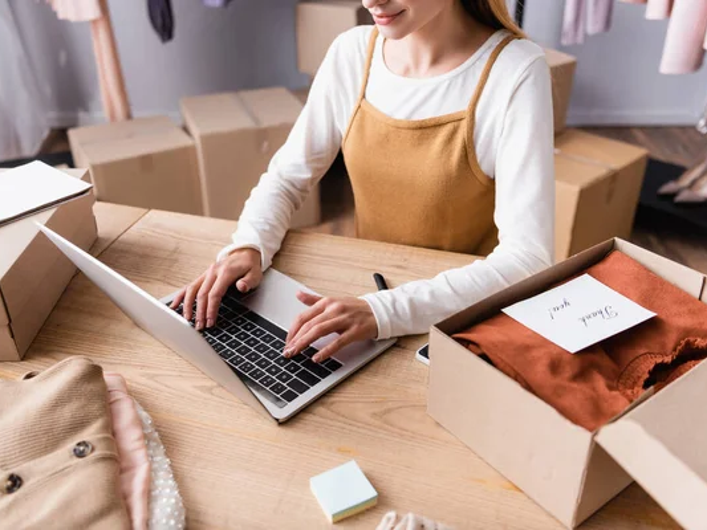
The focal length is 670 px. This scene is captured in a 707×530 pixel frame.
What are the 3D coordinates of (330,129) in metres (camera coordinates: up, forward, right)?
(0.26, 1.26, -0.04)

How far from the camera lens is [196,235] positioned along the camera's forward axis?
112 centimetres

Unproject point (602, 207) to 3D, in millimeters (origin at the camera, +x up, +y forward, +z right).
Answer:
(193, 2240, 836)

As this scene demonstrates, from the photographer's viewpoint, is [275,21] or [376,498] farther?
[275,21]

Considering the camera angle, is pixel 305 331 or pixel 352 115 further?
pixel 352 115

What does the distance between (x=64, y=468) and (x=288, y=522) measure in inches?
8.4

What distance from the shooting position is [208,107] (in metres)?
2.56

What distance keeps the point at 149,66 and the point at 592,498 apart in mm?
3133

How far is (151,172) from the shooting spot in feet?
7.56

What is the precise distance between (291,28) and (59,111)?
1.25 metres

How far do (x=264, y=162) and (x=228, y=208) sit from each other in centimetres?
22

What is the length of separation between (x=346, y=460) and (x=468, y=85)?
682mm

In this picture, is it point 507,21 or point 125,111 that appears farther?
point 125,111

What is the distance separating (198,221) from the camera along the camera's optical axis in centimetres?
116

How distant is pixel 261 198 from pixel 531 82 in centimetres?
49

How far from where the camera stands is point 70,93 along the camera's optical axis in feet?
10.8

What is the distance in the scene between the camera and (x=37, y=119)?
303 cm

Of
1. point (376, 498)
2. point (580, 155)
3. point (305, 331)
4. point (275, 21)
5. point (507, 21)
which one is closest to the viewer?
point (376, 498)

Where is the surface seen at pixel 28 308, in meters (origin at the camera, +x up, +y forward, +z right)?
(-0.06, 0.87, -0.43)

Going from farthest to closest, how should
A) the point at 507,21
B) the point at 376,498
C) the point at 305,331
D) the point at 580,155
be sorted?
the point at 580,155 > the point at 507,21 > the point at 305,331 > the point at 376,498

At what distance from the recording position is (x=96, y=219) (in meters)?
1.14

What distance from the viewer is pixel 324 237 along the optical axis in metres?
1.11

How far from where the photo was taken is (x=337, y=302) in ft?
2.80
